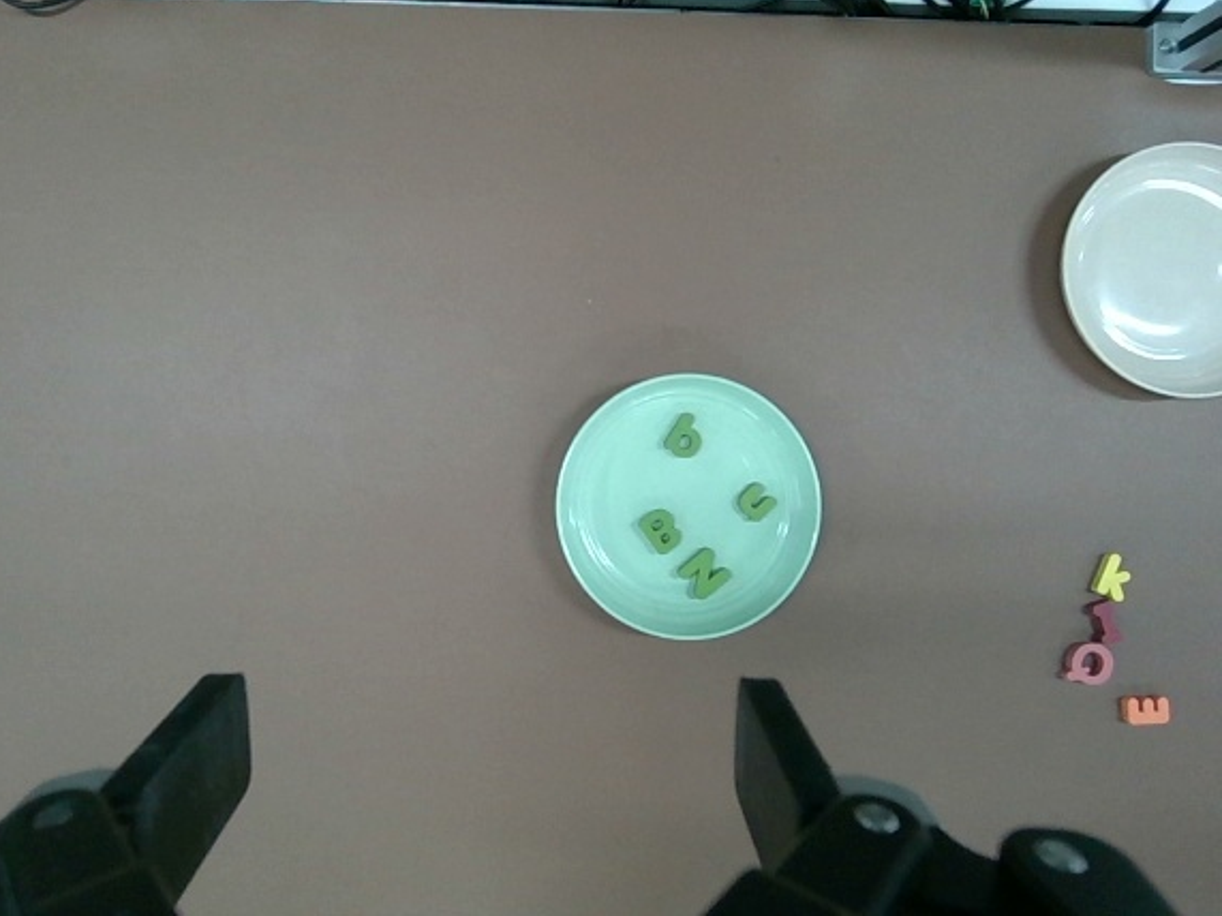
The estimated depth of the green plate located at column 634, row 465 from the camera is 647 millimeters.
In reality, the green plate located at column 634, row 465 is 199 millimeters wide.
